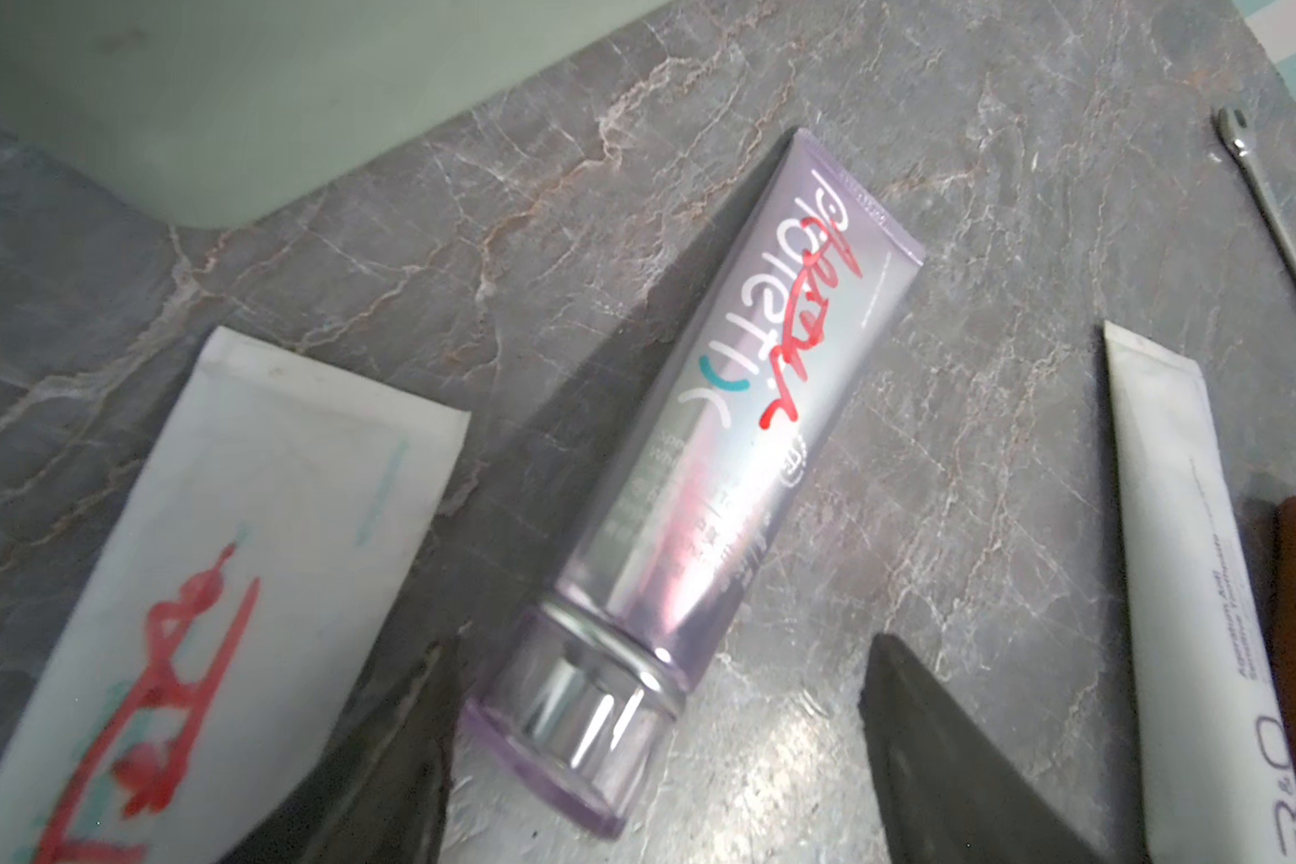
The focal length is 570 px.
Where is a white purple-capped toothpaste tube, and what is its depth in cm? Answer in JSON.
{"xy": [581, 699], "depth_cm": 9.3}
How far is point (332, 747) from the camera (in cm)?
9.6
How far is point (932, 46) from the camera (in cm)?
19.8
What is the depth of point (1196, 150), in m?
0.25
